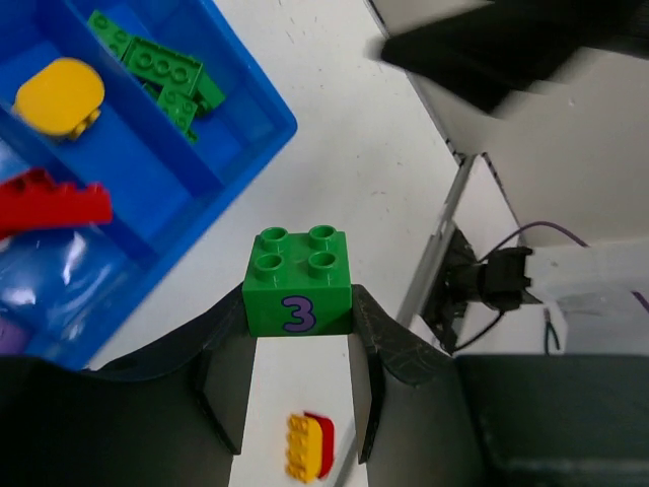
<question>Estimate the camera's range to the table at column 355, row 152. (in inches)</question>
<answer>approximately 21.7 in</answer>
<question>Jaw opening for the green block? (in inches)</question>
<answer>approximately 1.3 in</answer>
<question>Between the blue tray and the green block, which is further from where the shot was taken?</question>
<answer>the blue tray</answer>
